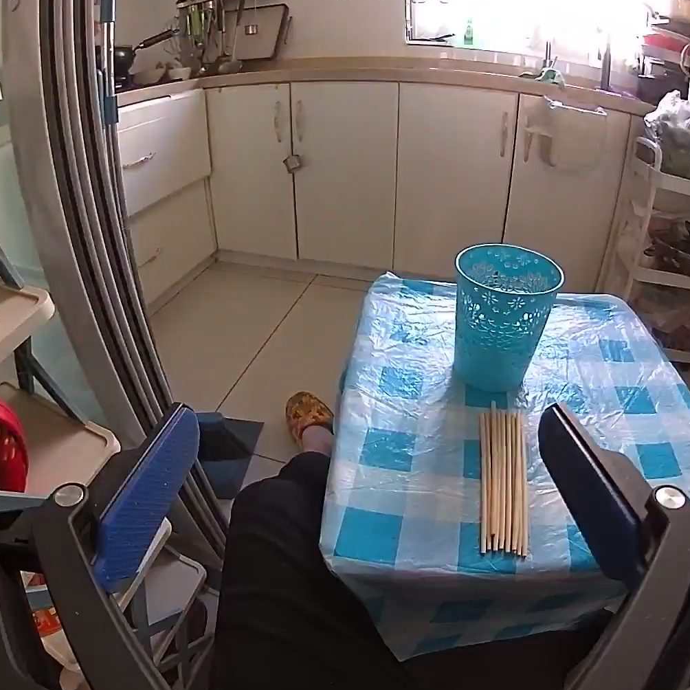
Prompt: in terms of distance from the camera, is the white shelf rack at [649, 181] farther or closer than the chopstick at [504, 491]? Format: JSON
Response: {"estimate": "farther"}

Prompt: In the image, going from the teal basket at [504, 341] to the white shelf rack at [649, 181], is the direction up or down? Format: JSON
Response: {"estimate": "up"}

Prompt: Imagine someone sliding the white shelf rack at [649, 181] over to the chopstick at [504, 491]. Right or left, in the image? Format: JSON
Response: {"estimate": "left"}

Prompt: Which way along the image's horizontal axis does the white shelf rack at [649, 181] need to go to meet the teal basket at [504, 341]? Reply with left or right. Format: JSON
Response: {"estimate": "left"}

Prompt: is the teal basket at [504, 341] farther from the camera than the white shelf rack at [649, 181] or closer? one word please
Format: JSON
Response: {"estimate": "closer"}

Prompt: Picture-wise, does getting the teal basket at [504, 341] to the chopstick at [504, 491] require moving it down or up? Format: JSON
Response: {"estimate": "down"}

